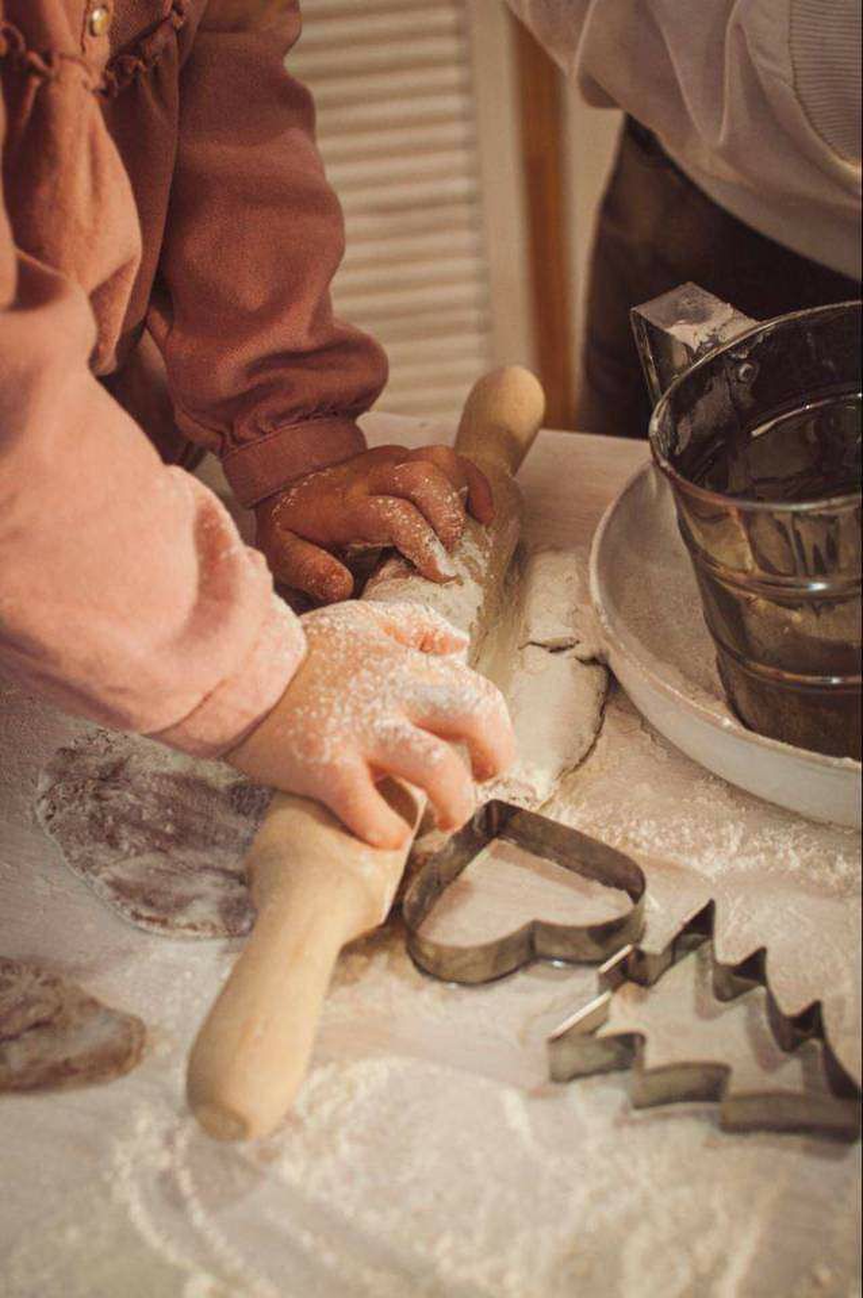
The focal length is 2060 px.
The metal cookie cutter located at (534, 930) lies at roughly 68 cm from the camera.
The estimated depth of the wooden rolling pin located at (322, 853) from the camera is 68 cm.
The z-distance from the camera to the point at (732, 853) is 71 cm.
